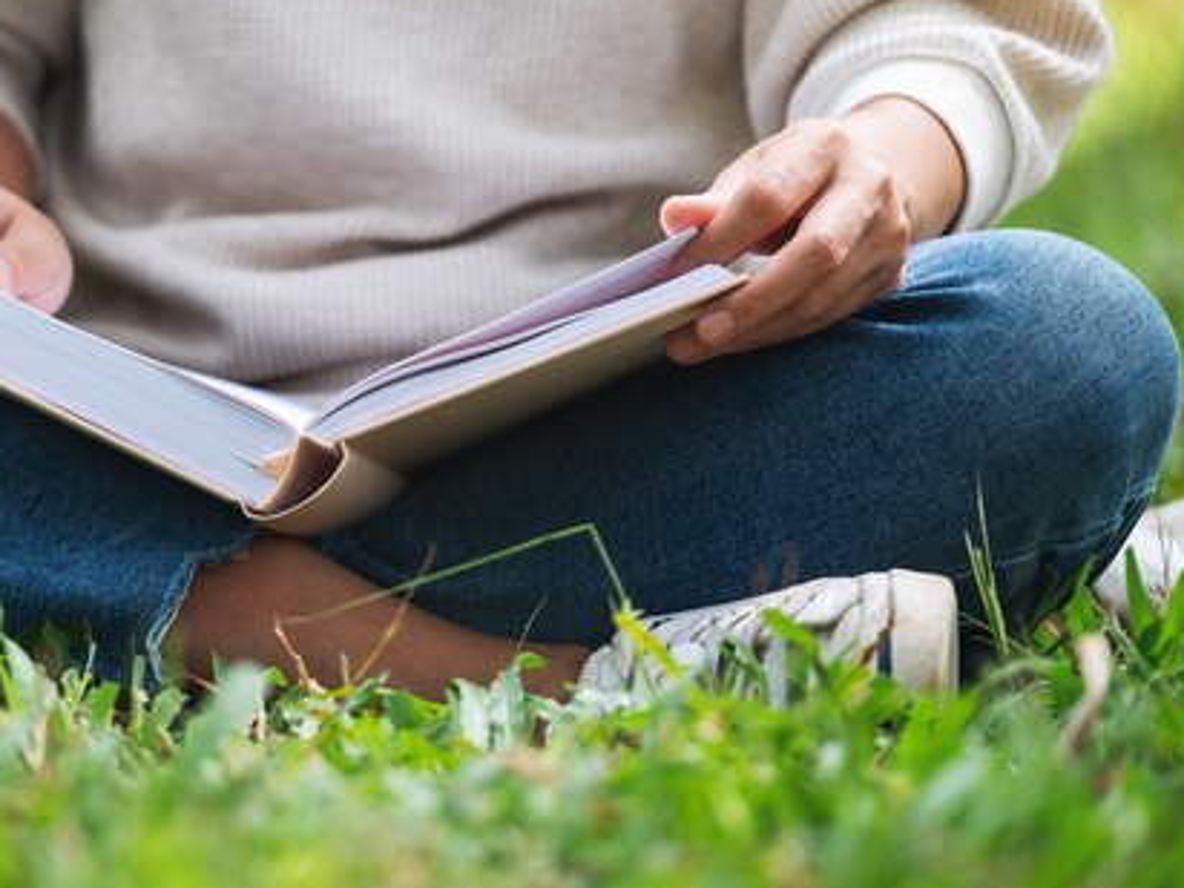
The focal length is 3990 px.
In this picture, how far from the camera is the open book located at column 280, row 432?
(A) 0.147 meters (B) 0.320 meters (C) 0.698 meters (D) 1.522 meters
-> D
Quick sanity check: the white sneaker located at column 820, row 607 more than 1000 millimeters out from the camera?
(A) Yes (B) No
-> A
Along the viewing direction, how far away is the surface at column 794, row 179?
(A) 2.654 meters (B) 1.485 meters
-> B
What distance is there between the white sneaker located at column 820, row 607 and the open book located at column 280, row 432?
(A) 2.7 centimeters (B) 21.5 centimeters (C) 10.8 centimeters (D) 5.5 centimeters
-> B
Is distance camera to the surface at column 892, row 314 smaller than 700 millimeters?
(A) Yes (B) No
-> B
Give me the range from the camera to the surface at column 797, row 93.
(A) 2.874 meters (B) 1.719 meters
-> B
